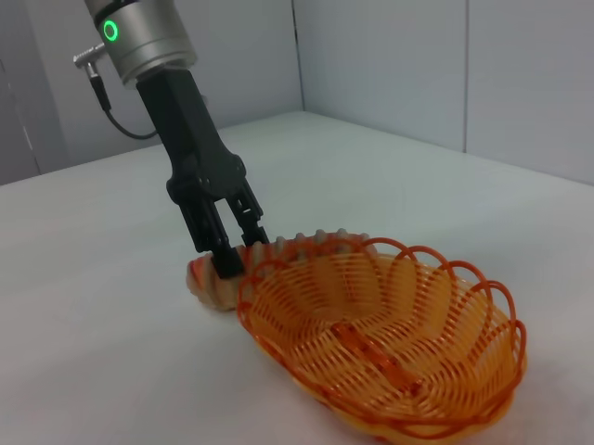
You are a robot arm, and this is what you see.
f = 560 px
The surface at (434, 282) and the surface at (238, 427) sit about 14.9 cm from each other.
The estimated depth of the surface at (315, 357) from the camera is 34.3 cm.
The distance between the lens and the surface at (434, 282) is 35.9 cm.
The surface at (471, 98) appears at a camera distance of 65.4 cm.
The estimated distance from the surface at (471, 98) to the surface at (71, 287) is 47.3 cm.
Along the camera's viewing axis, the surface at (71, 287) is 49.3 cm out.
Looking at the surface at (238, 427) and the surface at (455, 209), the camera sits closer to the surface at (238, 427).
